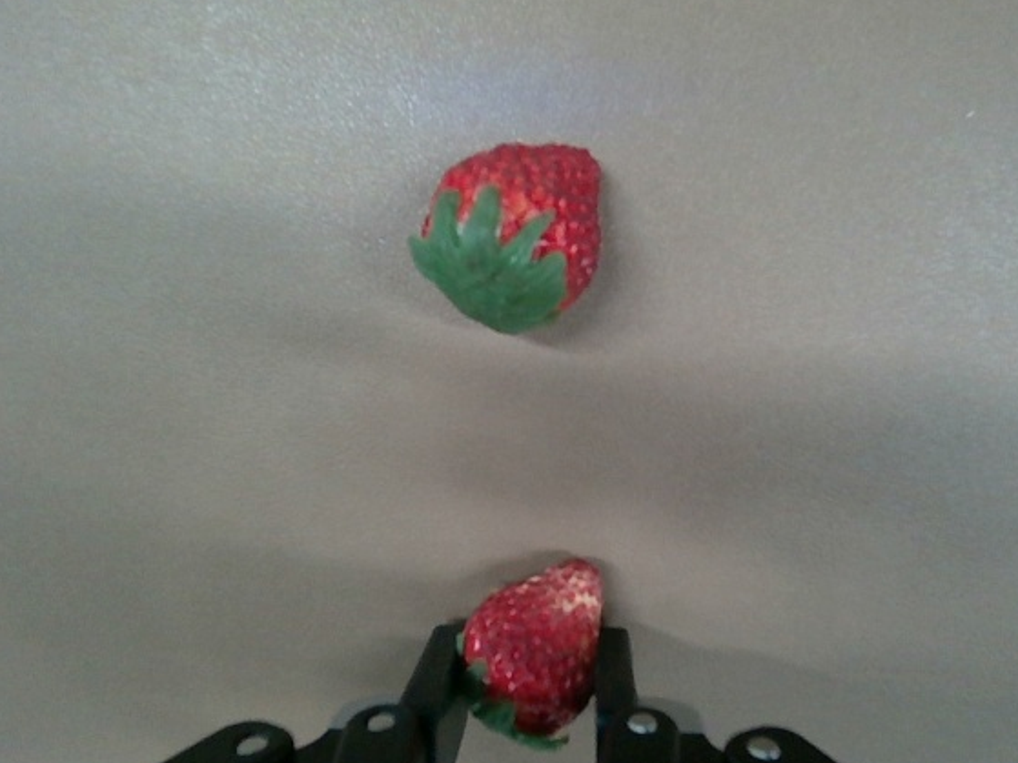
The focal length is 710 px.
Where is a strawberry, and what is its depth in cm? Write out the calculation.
Pixel: (509, 243)
Endpoints: (412, 238), (600, 238)
Span in pixels = 600 - 412 = 188 px
Actual span ≈ 3.2 cm
Depth = focal length × actual span / span in pixels = 710 × 3.2 / 188 = 12.1 cm
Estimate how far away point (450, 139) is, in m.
0.138
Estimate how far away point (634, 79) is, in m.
0.134
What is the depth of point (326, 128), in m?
0.138
